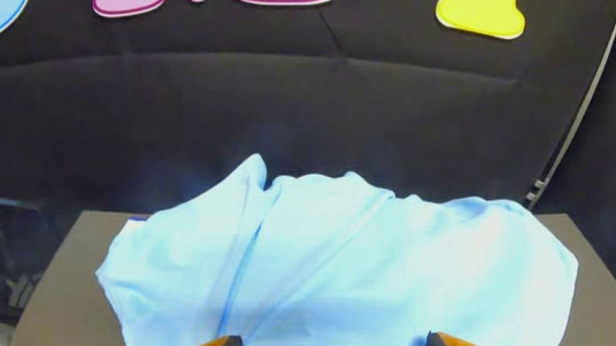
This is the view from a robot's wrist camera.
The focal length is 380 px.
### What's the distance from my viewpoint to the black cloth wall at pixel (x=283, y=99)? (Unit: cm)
about 55.1 cm

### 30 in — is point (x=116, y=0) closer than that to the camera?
yes

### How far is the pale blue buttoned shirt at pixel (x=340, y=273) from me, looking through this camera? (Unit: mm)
about 158 mm

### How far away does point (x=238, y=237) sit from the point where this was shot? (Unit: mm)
about 175 mm

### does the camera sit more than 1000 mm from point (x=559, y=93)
no

